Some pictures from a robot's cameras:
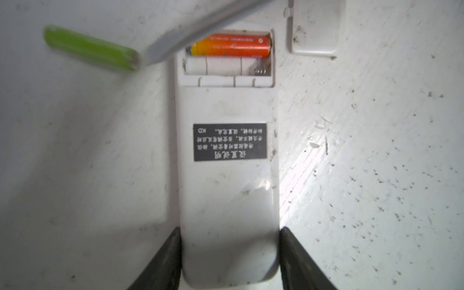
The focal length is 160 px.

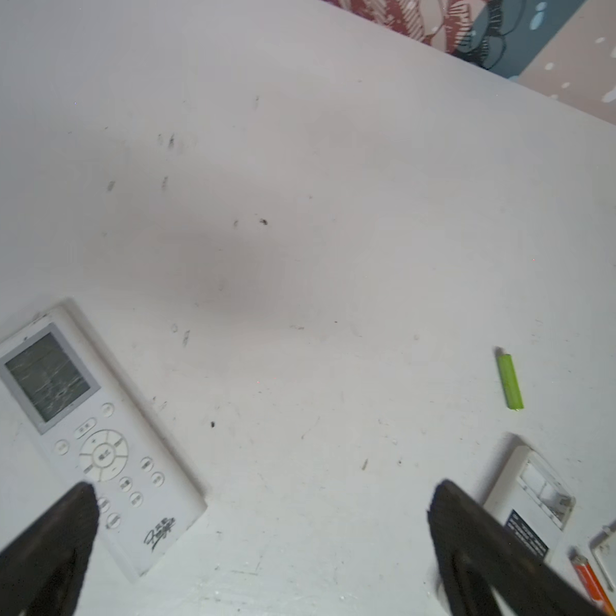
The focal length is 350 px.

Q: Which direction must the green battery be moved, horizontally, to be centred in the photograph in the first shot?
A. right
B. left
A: A
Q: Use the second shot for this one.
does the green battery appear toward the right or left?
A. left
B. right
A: B
